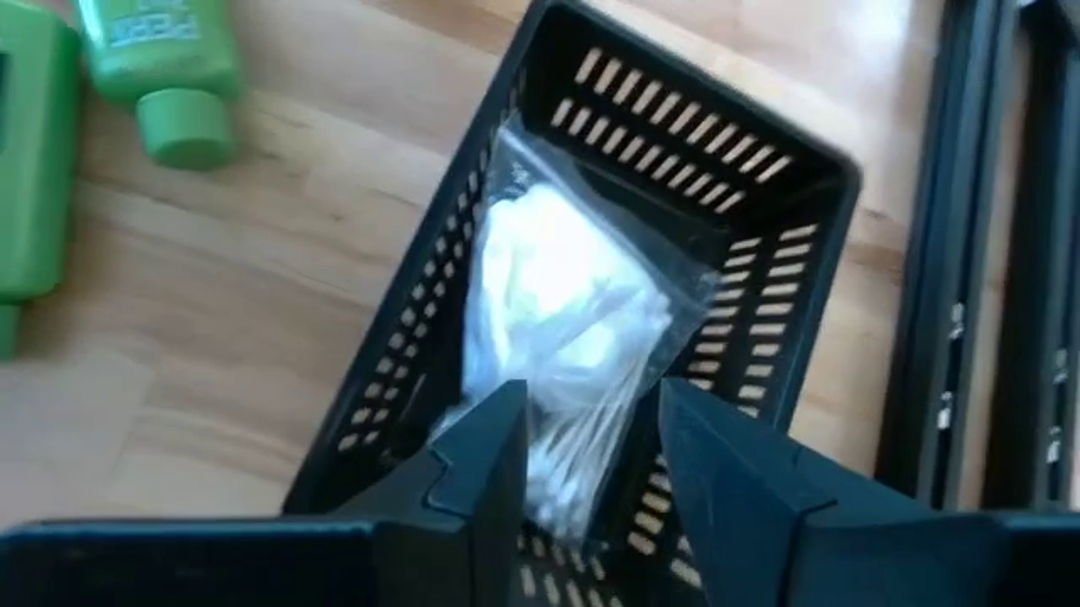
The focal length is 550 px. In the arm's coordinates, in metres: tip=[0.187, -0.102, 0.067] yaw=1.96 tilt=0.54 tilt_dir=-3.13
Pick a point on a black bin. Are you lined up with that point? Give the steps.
Black bin: pixel (768, 253)
Spot straight below the gripper: (565, 390)
Error right in the image: about 0.074 m
Error up in the image: about 0.044 m
Image right, in the arm's axes = (cos(yaw), sin(yaw)) = (cos(1.96), sin(1.96)) = (-0.379, 0.925)
Image up, in the arm's axes = (-sin(yaw), cos(yaw)) = (-0.925, -0.379)
Move = error right * image right + error up * image up = 0.074 * (-0.379, 0.925) + 0.044 * (-0.925, -0.379) = (-0.069, 0.052) m
New position = tip + move = (0.187, -0.102) + (-0.069, 0.052) = (0.118, -0.050) m
Distance to move = sqrt((-0.069)^2 + 0.052^2) = 0.086 m
Lined up (within 0.02 m)? 0.086 >= 0.02, so no
